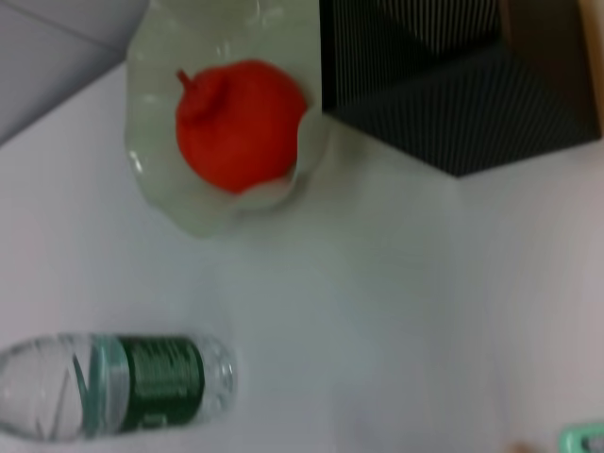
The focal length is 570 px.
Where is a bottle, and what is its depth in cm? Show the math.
Position in the image: (70, 387)
Edges: (117, 336), (117, 433)
Apparent size = 433 - 336 = 97 px
Real size: about 5.4 cm
Distance = focal length * real size / apparent size = 570 * 5.4 / 97 = 31.7 cm
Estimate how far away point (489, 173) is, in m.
0.287
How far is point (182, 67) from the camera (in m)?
0.426
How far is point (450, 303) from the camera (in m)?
0.290
